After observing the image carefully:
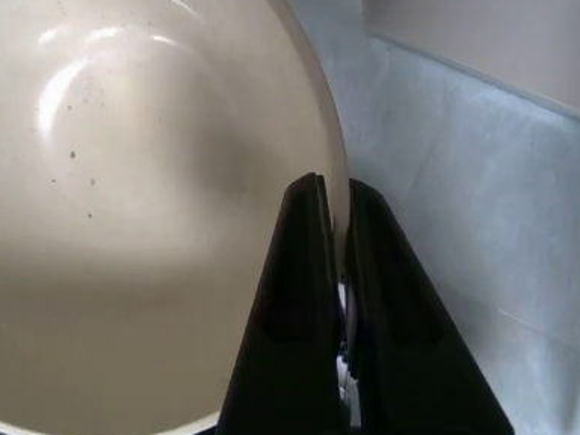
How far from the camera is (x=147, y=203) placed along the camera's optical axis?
0.184 meters

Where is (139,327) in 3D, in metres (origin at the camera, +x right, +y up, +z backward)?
(-0.054, -0.039, -0.178)

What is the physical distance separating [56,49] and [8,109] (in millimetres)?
29

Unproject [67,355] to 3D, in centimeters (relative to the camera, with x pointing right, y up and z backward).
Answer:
(-7.7, -4.8, -17.2)

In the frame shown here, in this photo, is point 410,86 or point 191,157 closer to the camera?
point 191,157

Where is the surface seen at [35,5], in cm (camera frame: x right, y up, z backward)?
(-8.5, 7.1, -16.3)

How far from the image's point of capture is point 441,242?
0.679 meters

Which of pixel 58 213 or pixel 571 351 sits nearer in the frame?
pixel 58 213

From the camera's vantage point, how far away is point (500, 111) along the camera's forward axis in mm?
645

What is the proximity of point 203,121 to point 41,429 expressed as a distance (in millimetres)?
110

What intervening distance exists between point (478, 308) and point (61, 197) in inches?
24.20

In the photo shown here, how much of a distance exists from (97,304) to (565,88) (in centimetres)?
56.0

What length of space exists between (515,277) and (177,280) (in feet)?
1.954

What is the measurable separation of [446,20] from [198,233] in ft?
1.640

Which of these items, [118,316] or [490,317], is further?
[490,317]

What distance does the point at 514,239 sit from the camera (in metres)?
0.660

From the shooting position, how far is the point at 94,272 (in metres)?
0.187

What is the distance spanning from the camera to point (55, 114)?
0.181 m

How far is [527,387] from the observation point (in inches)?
26.52

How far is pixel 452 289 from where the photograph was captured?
682 mm

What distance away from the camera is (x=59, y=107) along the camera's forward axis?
0.592 feet
